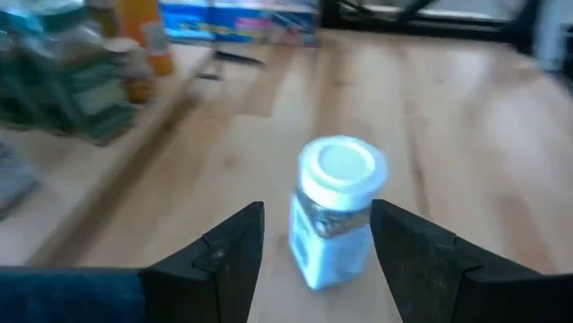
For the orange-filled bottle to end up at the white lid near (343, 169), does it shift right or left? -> Right.
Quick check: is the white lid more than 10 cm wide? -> No.
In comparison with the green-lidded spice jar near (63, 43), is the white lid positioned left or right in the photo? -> Right.
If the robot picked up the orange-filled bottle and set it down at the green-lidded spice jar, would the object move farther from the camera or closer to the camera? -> Closer.
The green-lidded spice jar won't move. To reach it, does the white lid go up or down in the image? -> Up.
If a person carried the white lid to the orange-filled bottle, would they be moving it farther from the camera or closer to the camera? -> Farther.
